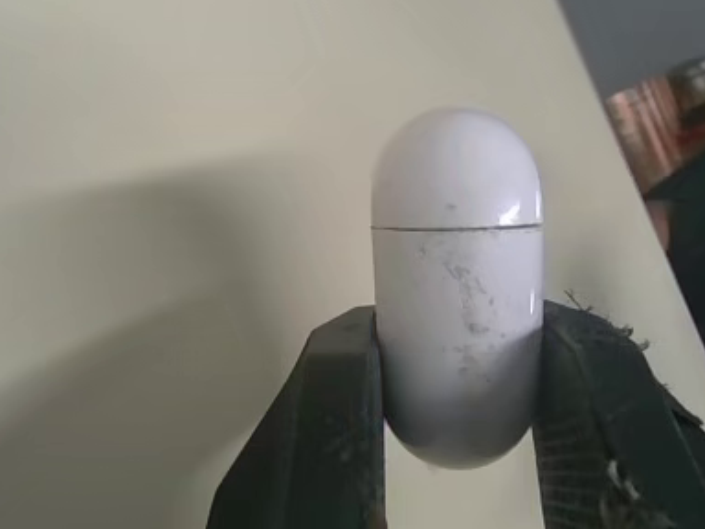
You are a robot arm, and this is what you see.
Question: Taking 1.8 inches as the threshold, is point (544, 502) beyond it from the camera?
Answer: Yep.

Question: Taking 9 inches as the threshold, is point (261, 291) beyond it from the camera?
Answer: Nope.

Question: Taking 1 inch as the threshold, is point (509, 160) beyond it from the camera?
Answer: Yep.

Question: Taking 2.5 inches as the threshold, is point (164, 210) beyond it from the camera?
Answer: Yep.

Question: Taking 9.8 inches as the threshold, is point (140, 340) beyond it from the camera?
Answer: Nope.

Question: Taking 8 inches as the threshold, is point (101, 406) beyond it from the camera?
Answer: Nope.

